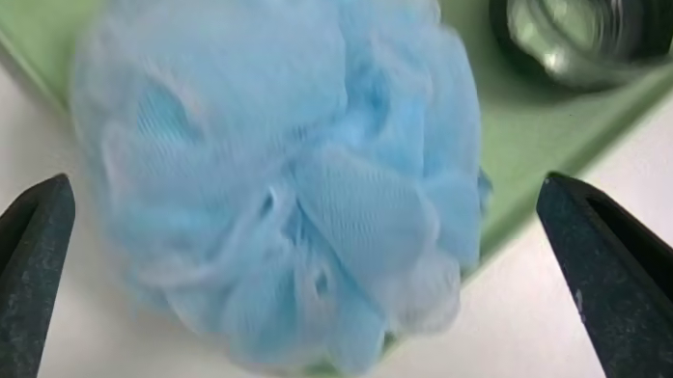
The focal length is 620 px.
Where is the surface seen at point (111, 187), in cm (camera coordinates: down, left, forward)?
(0.0, 6.5, 17.4)

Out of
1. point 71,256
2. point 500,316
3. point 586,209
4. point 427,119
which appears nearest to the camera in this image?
point 586,209

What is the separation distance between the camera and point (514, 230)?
28.0 centimetres

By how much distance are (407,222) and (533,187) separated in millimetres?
130

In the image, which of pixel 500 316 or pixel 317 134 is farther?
pixel 500 316

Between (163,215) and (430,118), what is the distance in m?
0.084

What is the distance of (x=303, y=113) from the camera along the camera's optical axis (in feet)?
0.571

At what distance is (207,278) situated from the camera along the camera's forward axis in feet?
0.586

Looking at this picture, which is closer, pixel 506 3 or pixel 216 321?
pixel 216 321

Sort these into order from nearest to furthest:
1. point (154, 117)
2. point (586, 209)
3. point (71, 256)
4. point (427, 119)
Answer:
point (586, 209) < point (154, 117) < point (427, 119) < point (71, 256)

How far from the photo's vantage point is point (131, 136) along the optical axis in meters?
0.169

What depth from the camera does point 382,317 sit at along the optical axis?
0.187m

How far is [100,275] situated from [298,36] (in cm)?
13.7

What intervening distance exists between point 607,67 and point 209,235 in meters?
0.161

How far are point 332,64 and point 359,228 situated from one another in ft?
0.151

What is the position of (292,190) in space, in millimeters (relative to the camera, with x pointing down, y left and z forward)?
(1, 13, 179)

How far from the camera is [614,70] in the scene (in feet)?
0.800

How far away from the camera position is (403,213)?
0.173 metres

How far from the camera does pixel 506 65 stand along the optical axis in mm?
290

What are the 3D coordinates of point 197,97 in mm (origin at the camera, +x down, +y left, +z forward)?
(-25, 38, 166)

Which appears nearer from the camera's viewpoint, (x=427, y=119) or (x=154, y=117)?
(x=154, y=117)

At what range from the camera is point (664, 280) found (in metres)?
0.096

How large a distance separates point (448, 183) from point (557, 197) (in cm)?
7.3
